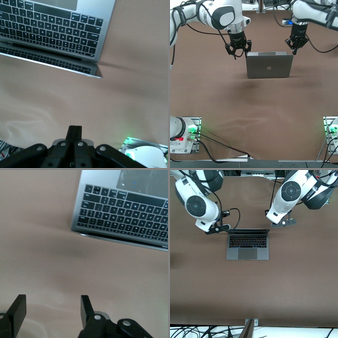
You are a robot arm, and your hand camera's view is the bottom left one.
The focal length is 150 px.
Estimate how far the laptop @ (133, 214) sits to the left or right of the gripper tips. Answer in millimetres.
right by 184 mm
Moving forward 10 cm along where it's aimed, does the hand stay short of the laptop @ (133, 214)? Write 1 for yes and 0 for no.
1
